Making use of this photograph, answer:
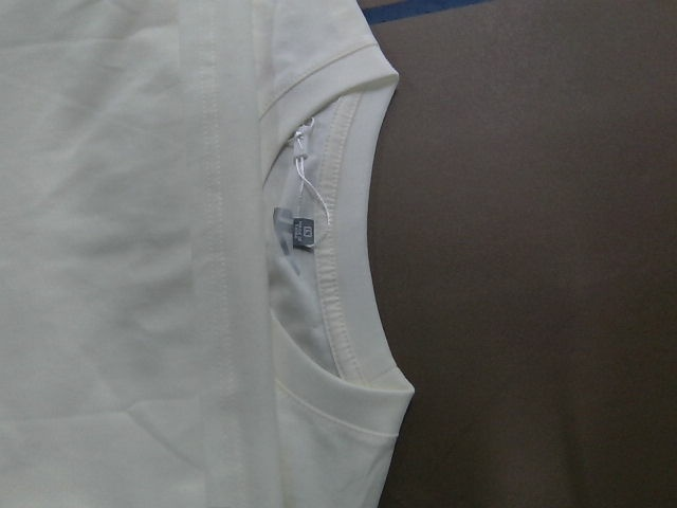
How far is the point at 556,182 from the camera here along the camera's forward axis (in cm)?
24.5

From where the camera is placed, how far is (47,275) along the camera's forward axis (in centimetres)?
27.5

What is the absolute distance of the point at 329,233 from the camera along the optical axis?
25.7 cm

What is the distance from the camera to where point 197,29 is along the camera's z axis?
0.280 metres

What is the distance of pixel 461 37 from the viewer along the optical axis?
26.2 cm

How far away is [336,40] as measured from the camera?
26.6cm

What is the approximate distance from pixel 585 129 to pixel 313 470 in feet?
0.716

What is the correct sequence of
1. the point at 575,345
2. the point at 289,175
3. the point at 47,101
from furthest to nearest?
the point at 47,101 → the point at 289,175 → the point at 575,345

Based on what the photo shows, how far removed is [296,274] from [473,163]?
0.355 feet

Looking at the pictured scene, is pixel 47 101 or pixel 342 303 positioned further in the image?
pixel 47 101

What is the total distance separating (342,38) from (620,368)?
0.218 meters

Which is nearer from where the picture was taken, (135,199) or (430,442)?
(430,442)

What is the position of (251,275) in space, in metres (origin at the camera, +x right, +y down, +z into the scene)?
(-0.047, 0.012, 0.258)

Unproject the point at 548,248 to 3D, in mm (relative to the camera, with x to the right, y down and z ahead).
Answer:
(103, -2, 242)

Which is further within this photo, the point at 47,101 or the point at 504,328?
the point at 47,101

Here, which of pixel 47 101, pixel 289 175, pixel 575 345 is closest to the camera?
pixel 575 345

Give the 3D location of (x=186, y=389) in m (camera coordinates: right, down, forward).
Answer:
(-0.080, 0.072, 0.257)

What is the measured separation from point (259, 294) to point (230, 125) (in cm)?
9.4

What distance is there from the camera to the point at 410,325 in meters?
0.246

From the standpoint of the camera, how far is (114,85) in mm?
283

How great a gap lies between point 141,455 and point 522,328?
205mm

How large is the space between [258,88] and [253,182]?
0.178 feet

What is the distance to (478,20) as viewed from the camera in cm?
26.2
